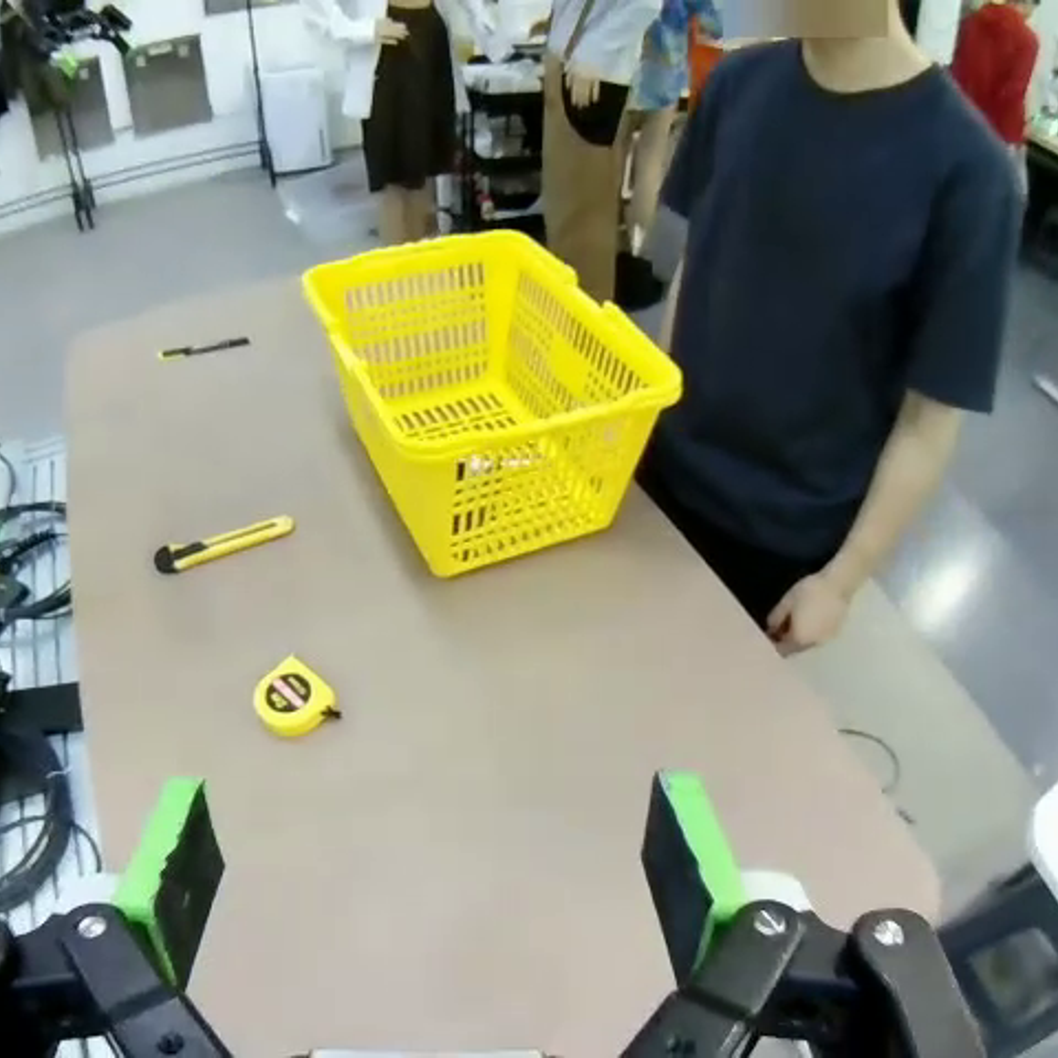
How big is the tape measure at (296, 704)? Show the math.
Real span ≈ 6.2 cm
Edge pixels: (267, 675), (319, 727)
Span in pixels = √((319 − 267)² + (727 − 675)²) = 74 px
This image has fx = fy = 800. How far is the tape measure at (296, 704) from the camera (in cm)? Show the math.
Depth = focal length × real span / span in pixels = 800 × 6.2 / 74 = 67.0 cm
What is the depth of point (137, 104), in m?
3.306
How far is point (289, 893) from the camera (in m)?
0.541
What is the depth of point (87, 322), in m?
2.800
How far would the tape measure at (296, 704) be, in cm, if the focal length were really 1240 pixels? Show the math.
Depth = focal length × real span / span in pixels = 1240 × 6.2 / 74 = 103.9 cm
